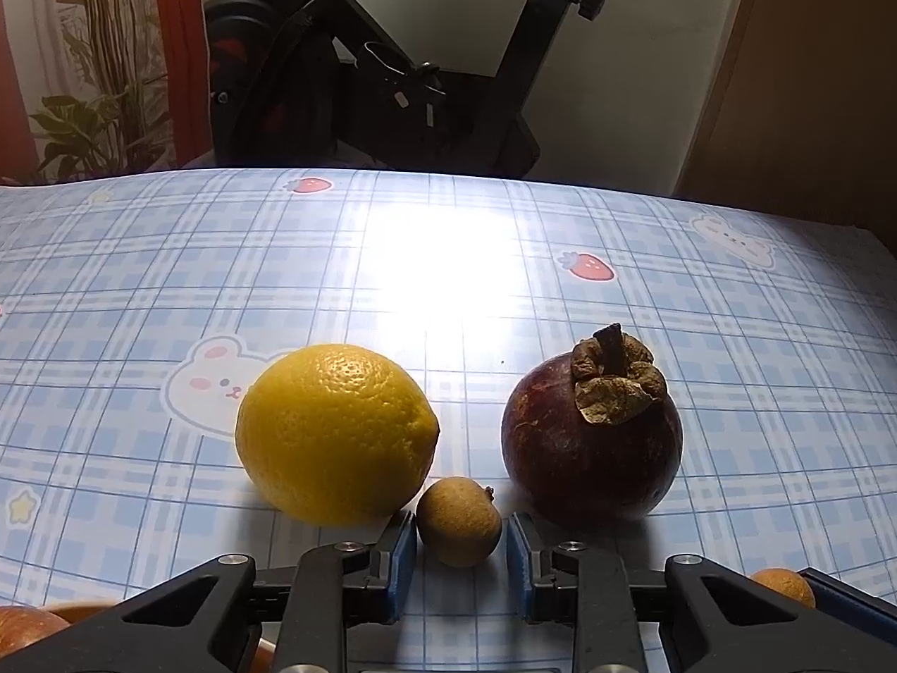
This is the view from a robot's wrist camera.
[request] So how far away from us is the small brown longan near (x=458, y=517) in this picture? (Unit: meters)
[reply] Its depth is about 0.139 meters.
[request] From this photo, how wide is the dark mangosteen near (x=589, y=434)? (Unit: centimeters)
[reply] Close to 5.3 centimeters.
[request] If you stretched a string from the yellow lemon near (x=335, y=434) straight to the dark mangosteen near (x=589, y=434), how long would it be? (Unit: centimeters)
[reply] Around 6.8 centimeters, point to point.
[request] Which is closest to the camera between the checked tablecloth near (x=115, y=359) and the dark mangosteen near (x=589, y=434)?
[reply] The dark mangosteen is nearer.
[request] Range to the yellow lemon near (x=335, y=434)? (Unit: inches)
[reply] Roughly 5.2 inches.
